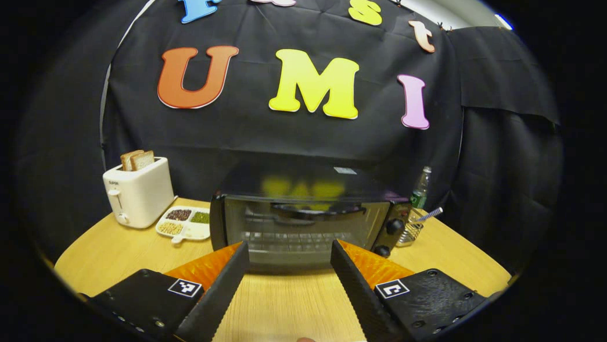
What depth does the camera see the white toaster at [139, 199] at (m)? 0.287
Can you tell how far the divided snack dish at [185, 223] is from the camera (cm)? 36.8
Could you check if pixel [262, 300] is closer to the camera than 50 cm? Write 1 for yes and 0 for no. 1
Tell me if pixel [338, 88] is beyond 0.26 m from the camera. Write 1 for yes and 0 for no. 1
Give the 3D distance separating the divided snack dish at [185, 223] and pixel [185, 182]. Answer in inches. 9.6
